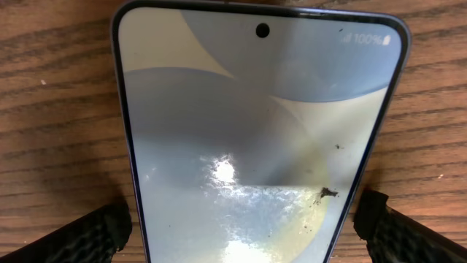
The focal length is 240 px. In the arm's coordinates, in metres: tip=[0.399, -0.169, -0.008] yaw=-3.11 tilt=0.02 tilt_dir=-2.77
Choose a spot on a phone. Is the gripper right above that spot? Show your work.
Phone: at (257, 83)
Spot straight below the gripper: (231, 216)
Offset right in the image ~ 0.007 m
Offset up in the image ~ 0.056 m
Image right, in the arm's axes = (cos(yaw), sin(yaw)) = (cos(-3.11), sin(-3.11)) = (-1.000, -0.032)
Image up, in the arm's axes = (-sin(yaw), cos(yaw)) = (0.032, -1.000)
Move = offset right * image right + offset up * image up = 0.007 * (-1.000, -0.032) + 0.056 * (0.032, -1.000) = (-0.005, -0.056) m
New position = tip + move = (0.399, -0.169) + (-0.005, -0.056) = (0.394, -0.225) m
Length of the move = sqrt((-0.005)**2 + (-0.056)**2) = 0.056 m
Lined up (within 0.02 m)? 0.056 >= 0.02, so no
